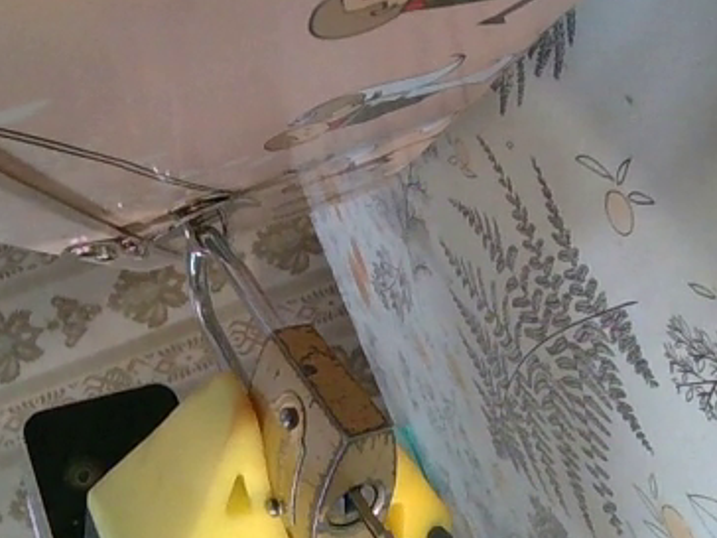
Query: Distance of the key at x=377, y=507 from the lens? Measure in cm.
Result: Around 11.1 cm.
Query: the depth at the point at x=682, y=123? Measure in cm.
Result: Around 9.8 cm.
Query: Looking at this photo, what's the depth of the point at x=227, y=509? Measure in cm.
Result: Around 11.6 cm.
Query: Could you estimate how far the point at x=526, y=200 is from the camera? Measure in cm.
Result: Around 16.1 cm.
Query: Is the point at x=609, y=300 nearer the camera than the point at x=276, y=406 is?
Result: No.
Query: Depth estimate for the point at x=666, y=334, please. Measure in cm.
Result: Around 12.2 cm.
